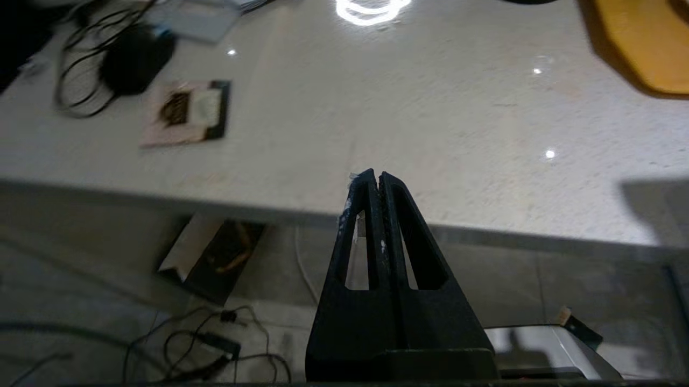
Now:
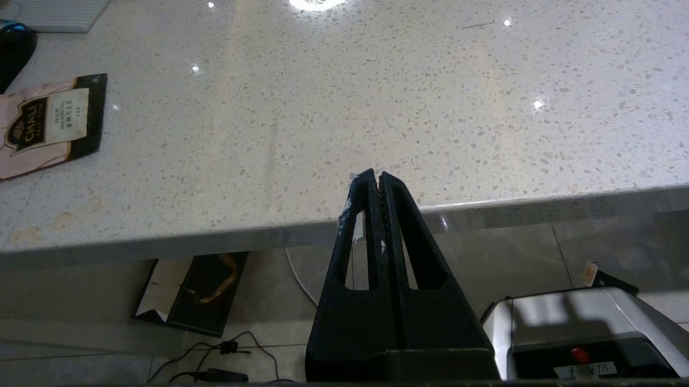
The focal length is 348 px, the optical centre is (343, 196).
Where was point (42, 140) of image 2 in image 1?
[185, 122]
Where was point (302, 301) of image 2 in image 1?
[301, 289]
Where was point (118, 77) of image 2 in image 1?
[240, 85]
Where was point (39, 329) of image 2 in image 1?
[89, 262]
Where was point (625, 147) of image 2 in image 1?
[581, 210]
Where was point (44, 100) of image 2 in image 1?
[188, 93]
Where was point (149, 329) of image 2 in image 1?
[165, 286]
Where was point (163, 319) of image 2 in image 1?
[182, 278]
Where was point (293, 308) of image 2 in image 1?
[292, 294]
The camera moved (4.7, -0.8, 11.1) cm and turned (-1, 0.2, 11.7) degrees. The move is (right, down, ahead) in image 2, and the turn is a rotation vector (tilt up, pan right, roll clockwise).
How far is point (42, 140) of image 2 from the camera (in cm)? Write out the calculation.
In image 1: (185, 122)
Lens distortion: small
Without the rotation = (185, 122) rotated by (1, -0.2, -11.7) degrees = (171, 149)
Shift in x = 171 - 42 = 129 px
Pixels from centre = 171 - 343 = -172 px
Depth = (focal length · move right - pixels from centre · move ahead) / shift = (348 · 4.7 - (-172) · 11.1) / 129 = (1635.6 - (-1909.2)) / 129 = 3544.8 / 129 = 27.5 cm
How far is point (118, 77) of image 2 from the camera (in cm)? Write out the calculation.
In image 1: (240, 85)
Lens distortion: small
Without the rotation = (240, 85) rotated by (1, -0.2, -11.7) degrees = (217, 102)
Shift in x = 217 - 118 = 99 px
Pixels from centre = 217 - 343 = -126 px
Depth = (focal length · move right - pixels from centre · move ahead) / shift = (348 · 4.7 - (-126) · 11.1) / 99 = (1635.6 - (-1398.6)) / 99 = 3034.2 / 99 = 30.6 cm
